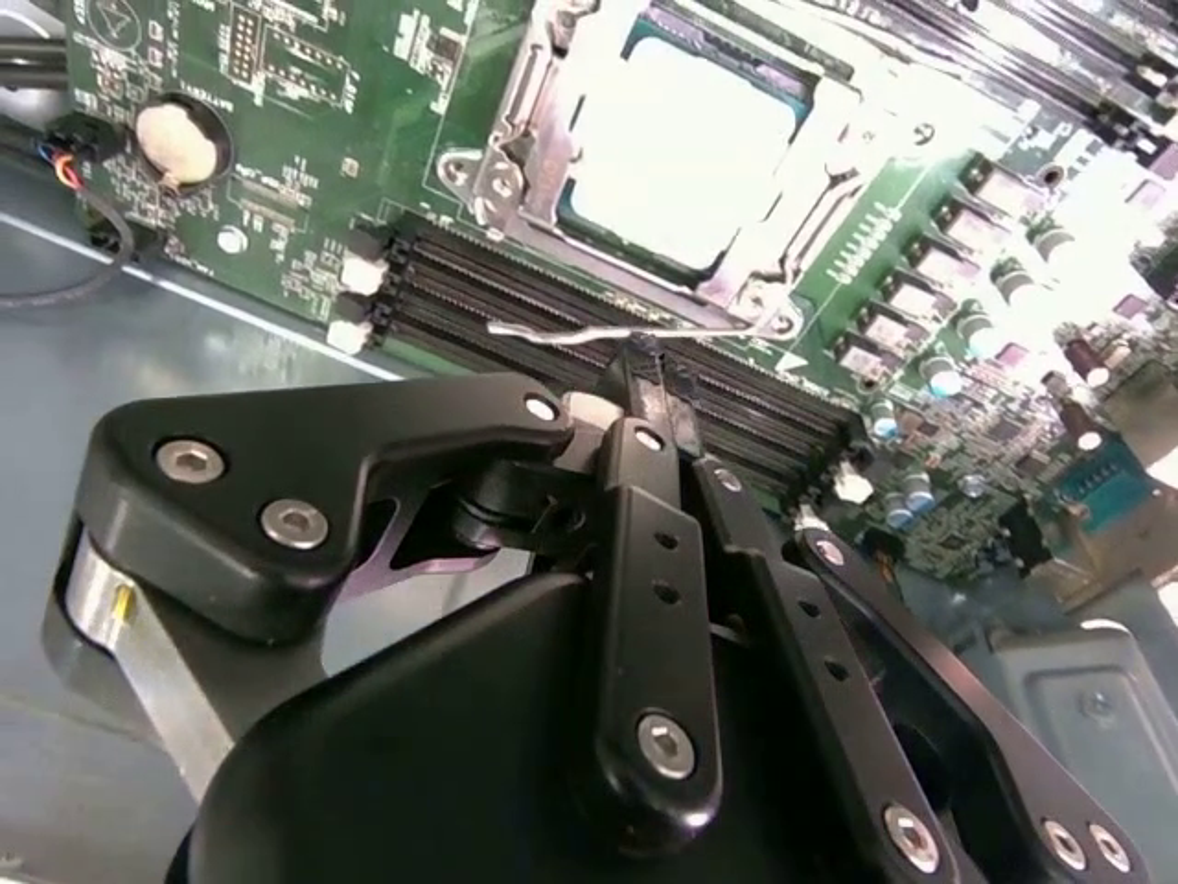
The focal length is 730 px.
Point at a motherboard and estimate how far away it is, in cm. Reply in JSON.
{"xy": [889, 210], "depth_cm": 17.4}
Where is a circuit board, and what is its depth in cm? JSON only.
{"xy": [341, 96], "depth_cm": 17.3}
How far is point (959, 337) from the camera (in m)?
0.193
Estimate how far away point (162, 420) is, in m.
0.074
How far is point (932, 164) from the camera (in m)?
0.166
